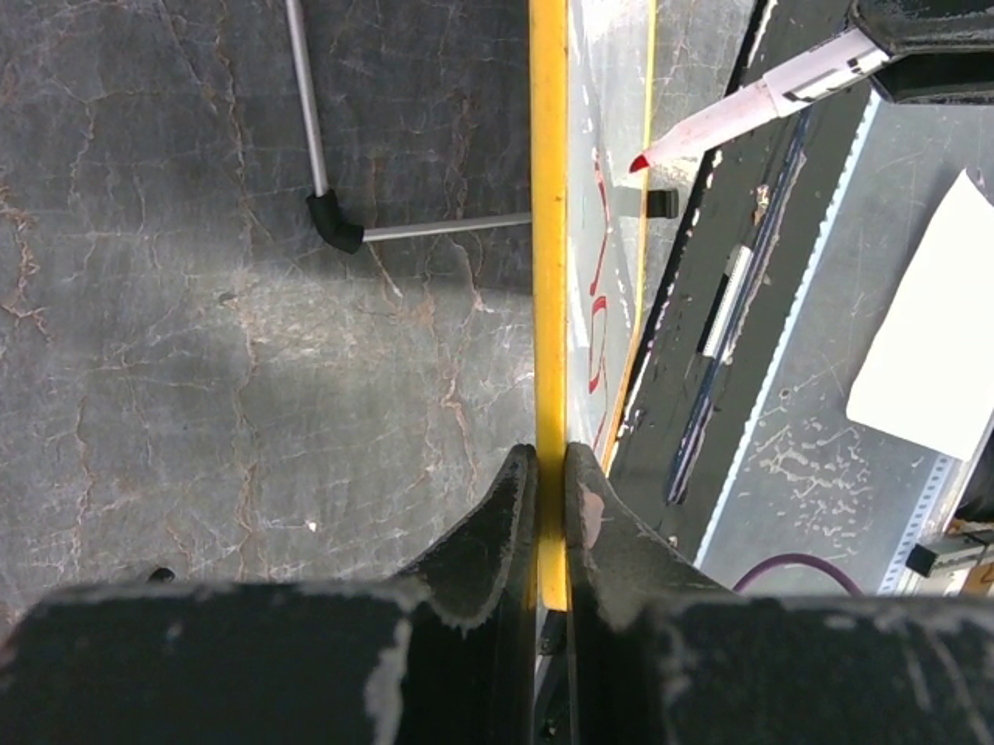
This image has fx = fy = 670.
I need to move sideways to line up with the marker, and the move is 0.057 m right.
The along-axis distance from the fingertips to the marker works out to 0.050 m.
